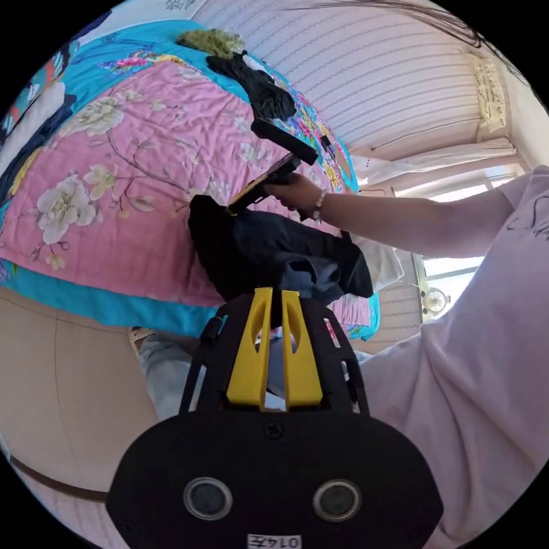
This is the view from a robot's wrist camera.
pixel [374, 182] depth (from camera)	261.7 centimeters
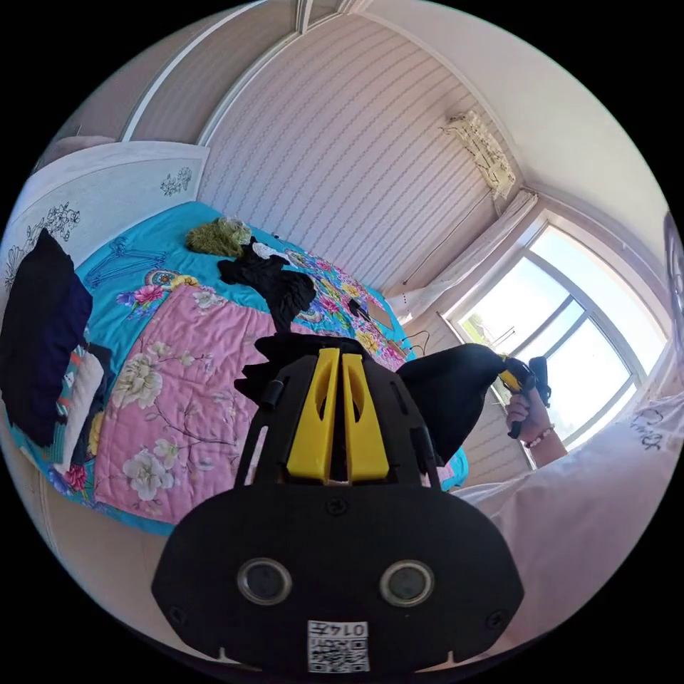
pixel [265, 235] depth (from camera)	198.3 centimeters
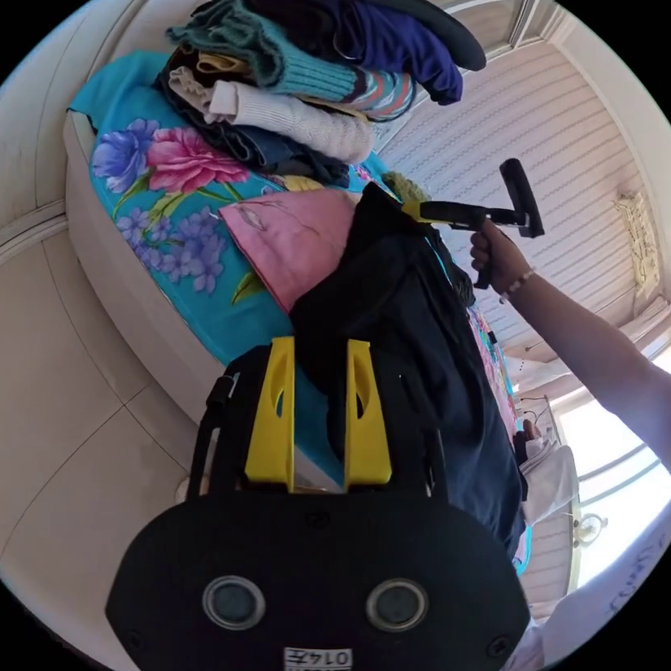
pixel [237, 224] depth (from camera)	23.8 centimeters
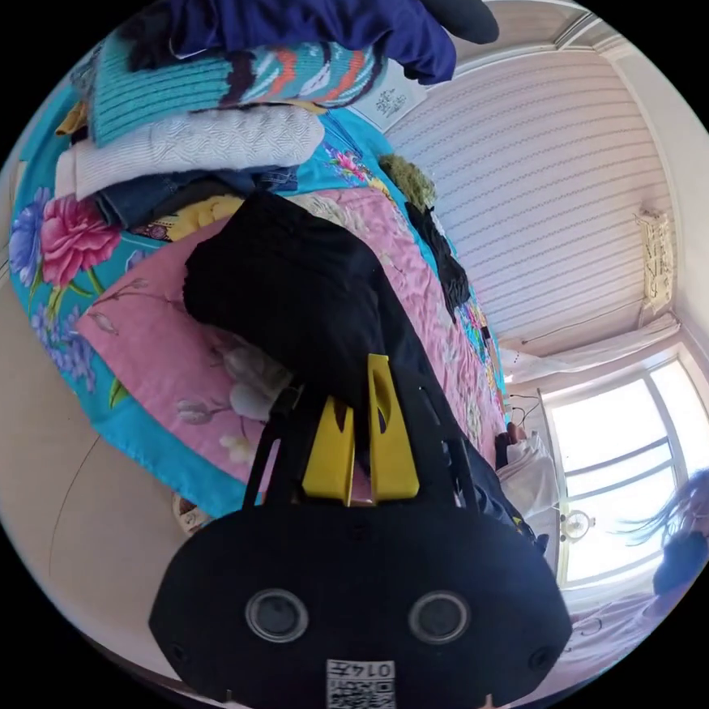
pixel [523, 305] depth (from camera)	250.4 centimeters
